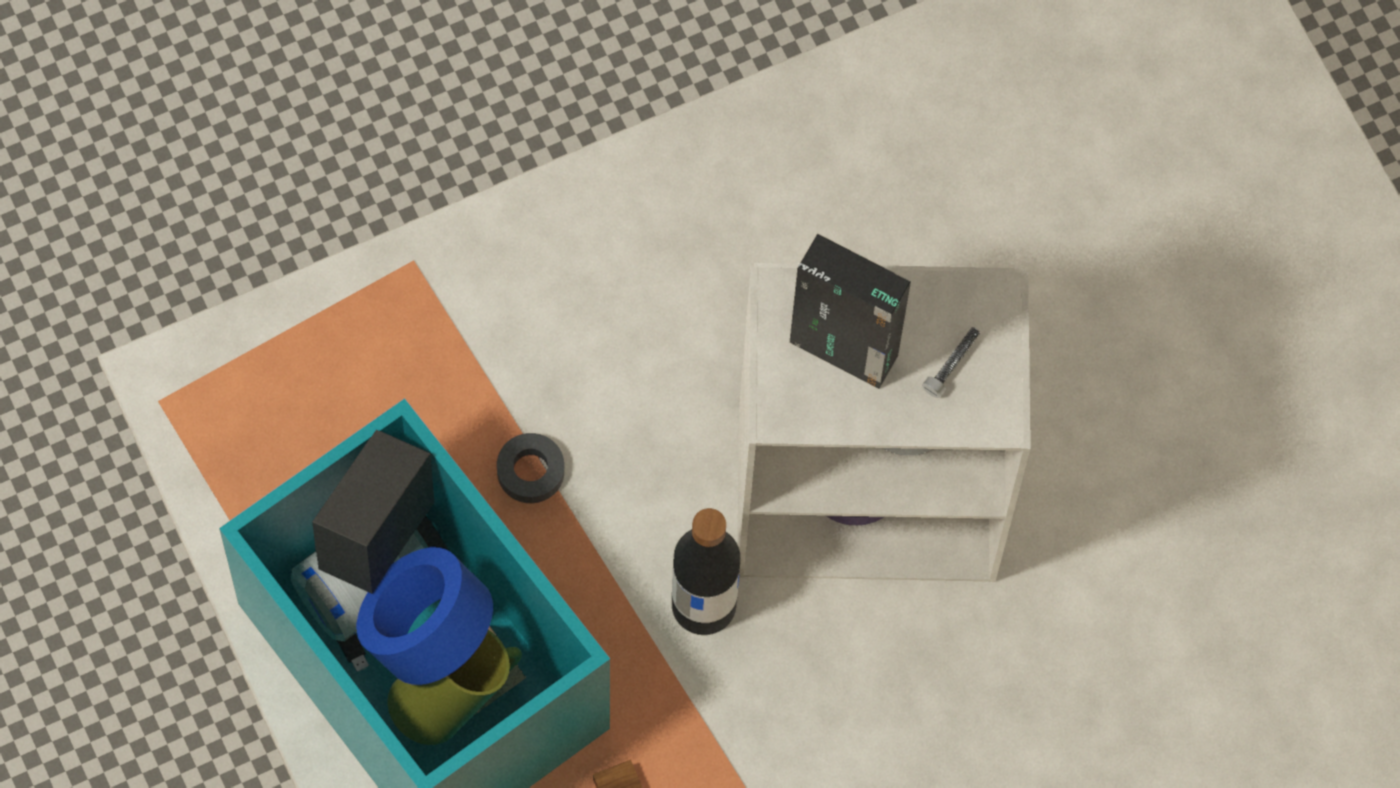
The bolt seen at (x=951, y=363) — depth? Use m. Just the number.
3.84
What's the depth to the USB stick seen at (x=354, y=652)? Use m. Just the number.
4.13
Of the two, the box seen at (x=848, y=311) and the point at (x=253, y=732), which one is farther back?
point at (x=253, y=732)
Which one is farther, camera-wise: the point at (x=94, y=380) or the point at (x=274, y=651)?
point at (x=94, y=380)
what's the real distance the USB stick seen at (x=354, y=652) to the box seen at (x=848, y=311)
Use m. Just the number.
0.67
